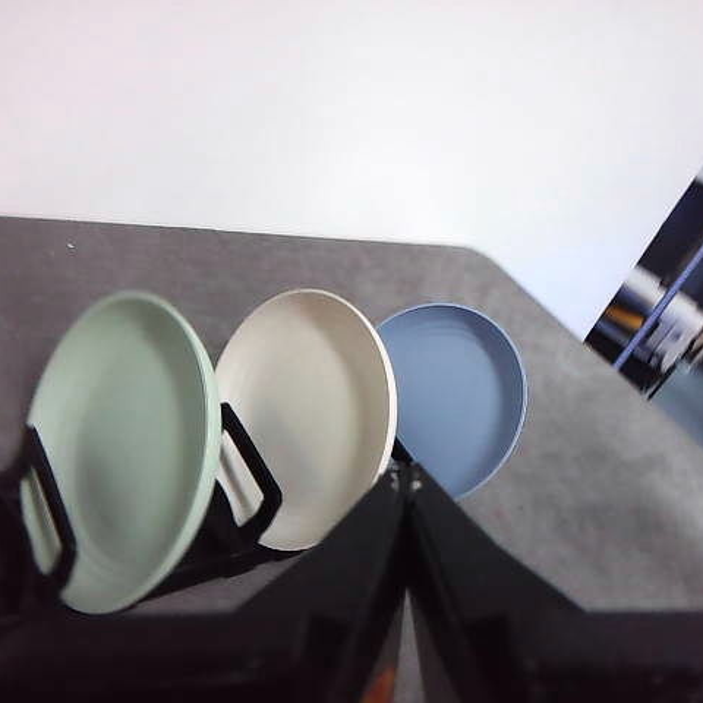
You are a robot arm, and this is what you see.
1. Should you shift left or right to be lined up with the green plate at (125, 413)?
Pretty sure it's left.
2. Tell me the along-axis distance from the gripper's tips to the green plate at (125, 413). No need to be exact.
That'd be 30 cm.
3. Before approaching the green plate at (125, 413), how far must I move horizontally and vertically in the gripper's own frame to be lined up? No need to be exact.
Move the gripper 19 cm to the left and 13 cm down.
